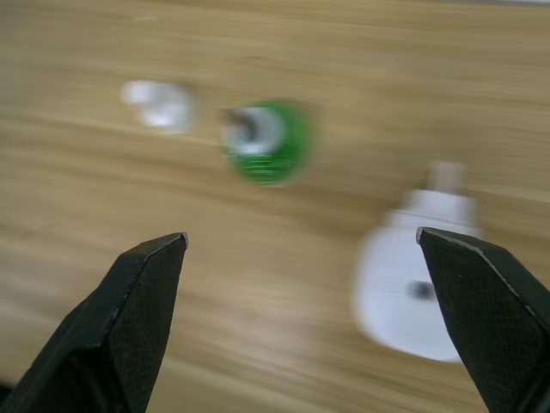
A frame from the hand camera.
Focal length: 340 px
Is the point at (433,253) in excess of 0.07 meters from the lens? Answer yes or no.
Yes
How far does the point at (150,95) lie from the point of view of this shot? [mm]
205 millimeters
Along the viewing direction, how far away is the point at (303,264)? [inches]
7.7 inches
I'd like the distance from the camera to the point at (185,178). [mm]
213 millimeters
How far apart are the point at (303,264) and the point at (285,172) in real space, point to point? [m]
0.054 meters
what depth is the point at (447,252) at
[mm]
88 millimeters
